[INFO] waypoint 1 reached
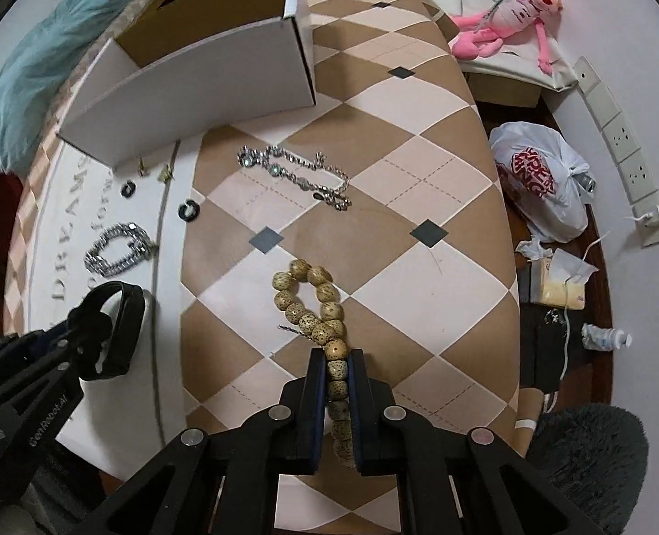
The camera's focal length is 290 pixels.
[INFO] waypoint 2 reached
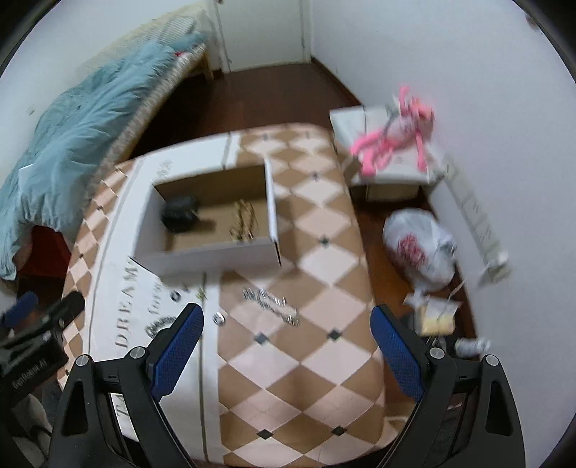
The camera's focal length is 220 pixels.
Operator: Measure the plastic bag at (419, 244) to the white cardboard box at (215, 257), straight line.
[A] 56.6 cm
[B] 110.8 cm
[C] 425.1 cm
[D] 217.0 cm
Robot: A
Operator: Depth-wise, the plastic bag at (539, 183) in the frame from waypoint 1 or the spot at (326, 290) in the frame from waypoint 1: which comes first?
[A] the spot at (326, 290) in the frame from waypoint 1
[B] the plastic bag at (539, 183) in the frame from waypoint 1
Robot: A
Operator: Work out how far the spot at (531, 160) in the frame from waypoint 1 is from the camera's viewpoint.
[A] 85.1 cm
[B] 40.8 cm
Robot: B
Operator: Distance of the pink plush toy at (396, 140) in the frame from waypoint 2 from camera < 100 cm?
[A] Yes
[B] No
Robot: A
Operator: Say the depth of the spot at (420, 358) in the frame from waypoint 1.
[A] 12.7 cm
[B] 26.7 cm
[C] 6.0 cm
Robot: A
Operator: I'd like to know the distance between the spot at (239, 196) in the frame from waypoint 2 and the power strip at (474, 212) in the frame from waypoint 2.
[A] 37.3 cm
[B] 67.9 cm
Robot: B
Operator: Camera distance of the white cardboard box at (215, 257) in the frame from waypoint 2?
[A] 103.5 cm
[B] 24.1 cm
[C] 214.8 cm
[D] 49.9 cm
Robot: B
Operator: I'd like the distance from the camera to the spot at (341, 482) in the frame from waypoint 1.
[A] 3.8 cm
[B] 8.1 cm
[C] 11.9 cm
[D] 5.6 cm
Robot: C
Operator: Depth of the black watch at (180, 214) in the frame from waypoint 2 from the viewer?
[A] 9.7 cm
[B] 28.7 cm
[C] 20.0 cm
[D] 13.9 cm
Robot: B
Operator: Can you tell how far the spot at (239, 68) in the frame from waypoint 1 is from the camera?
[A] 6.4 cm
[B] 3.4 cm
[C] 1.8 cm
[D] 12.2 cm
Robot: D
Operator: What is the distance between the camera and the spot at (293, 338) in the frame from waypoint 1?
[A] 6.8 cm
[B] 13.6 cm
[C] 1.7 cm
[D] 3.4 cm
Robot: B
